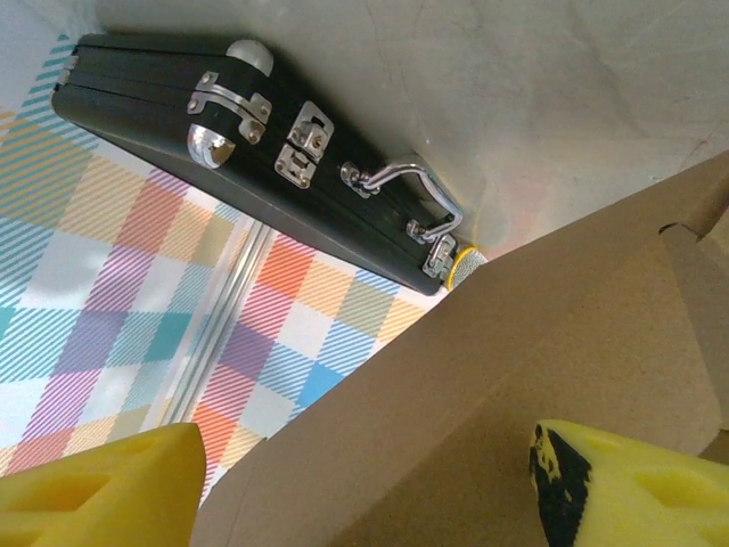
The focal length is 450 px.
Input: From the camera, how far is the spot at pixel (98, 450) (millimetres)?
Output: About 77 mm from the camera.
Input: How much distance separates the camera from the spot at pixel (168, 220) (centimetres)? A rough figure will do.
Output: Estimated at 61 cm.
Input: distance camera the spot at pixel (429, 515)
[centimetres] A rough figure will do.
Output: It's roughly 9 cm from the lens.
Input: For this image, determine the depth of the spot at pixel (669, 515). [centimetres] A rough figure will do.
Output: Depth: 6 cm.
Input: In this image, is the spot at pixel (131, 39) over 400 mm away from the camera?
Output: No.
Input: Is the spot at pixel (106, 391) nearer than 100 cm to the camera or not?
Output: Yes.
